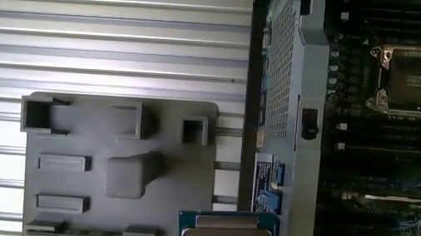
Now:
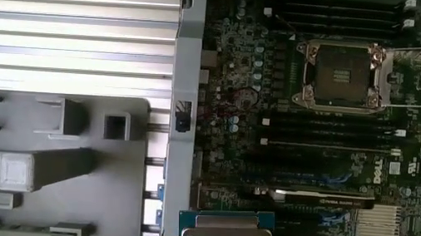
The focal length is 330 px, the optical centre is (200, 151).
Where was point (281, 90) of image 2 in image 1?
[355, 94]
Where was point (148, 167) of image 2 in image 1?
[216, 171]
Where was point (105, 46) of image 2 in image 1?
[173, 50]
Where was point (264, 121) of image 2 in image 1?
[342, 126]
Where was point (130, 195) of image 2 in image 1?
[198, 200]
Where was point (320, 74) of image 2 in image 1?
[394, 78]
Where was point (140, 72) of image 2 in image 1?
[209, 76]
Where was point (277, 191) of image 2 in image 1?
[366, 196]
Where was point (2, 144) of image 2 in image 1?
[69, 148]
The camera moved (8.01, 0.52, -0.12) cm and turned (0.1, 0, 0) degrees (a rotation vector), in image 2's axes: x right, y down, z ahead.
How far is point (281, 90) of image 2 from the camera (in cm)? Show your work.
In image 1: (355, 94)
Lens distortion: small
With the camera's turn undone = (355, 94) rotated by (-0.1, 0, 0) degrees = (355, 95)
Disparity in x = 355 - 281 = 74 px
Pixels from centre = 355 - 200 = 155 px
Depth = (focal length * move right - pixels from centre * move ahead) / disparity = (330 * 8.01 - 155 * (-0.12)) / 74 = (2643.3 - (-18.6)) / 74 = 2661.9 / 74 = 36.0 cm
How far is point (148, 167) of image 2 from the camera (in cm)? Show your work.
In image 1: (216, 171)
Lens distortion: small
With the camera's turn undone = (216, 171) rotated by (-0.1, 0, 0) degrees = (216, 172)
Disparity in x = 216 - 148 = 68 px
Pixels from centre = 216 - 200 = 16 px
Depth = (focal length * move right - pixels from centre * move ahead) / disparity = (330 * 8.01 - 16 * (-0.12)) / 68 = (2643.3 - (-1.92)) / 68 = 2645.22 / 68 = 38.9 cm
